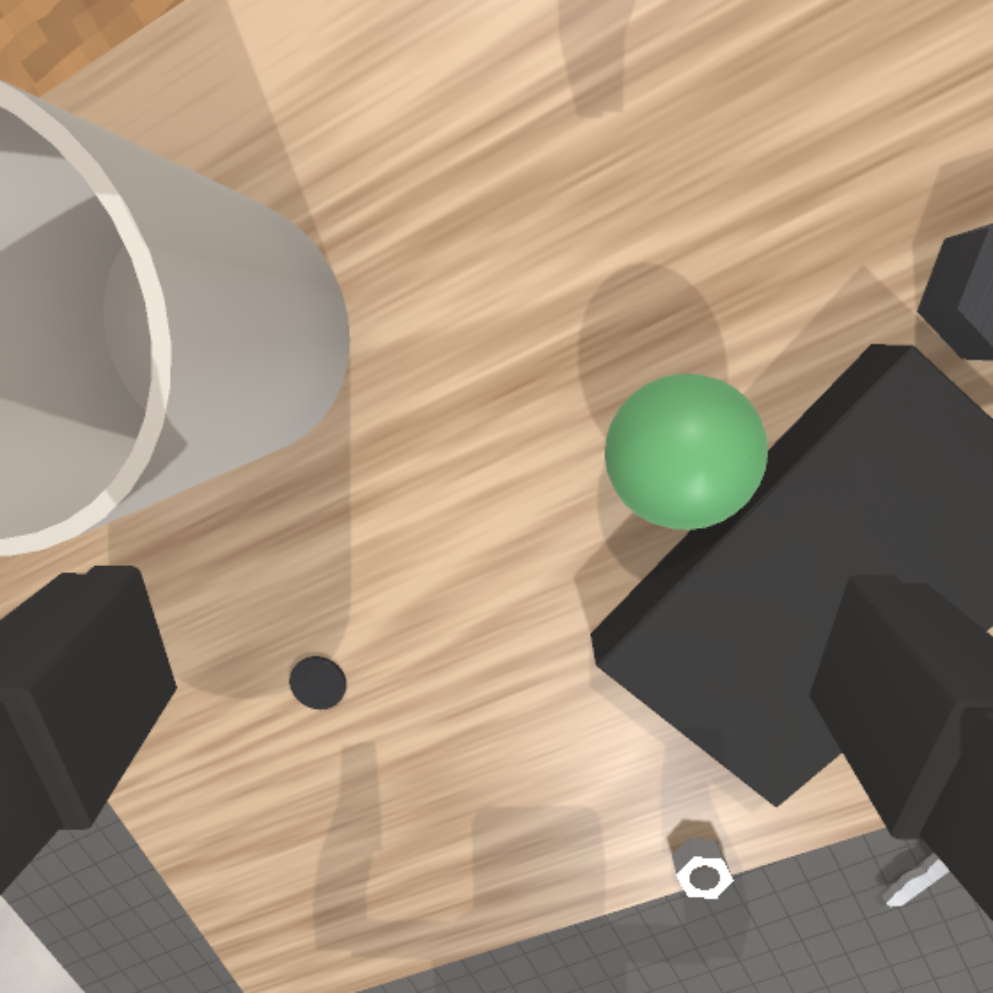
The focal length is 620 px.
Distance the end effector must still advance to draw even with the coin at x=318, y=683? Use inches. 3 in
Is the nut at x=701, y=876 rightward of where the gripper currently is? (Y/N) Y
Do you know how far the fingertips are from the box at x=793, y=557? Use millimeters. 113 mm
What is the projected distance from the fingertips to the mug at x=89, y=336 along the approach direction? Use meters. 0.11 m
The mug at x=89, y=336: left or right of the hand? Left
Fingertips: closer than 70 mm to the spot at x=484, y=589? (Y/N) N
